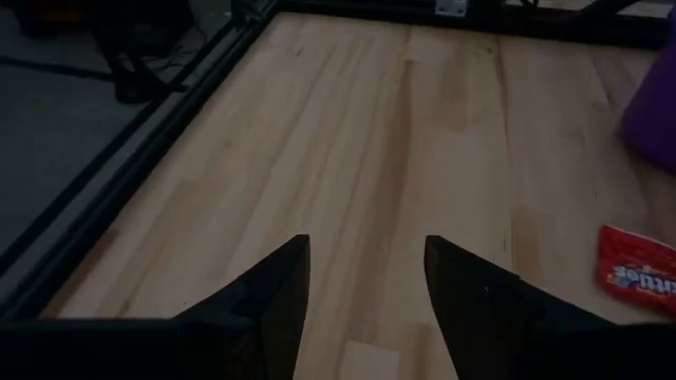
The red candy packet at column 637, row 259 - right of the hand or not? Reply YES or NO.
YES

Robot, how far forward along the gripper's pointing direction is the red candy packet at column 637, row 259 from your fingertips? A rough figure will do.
about 17 cm

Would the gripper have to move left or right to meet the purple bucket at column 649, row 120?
right

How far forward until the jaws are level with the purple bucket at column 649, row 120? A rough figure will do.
about 27 cm

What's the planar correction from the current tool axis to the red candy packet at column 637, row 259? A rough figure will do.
25 cm right, 10 cm down

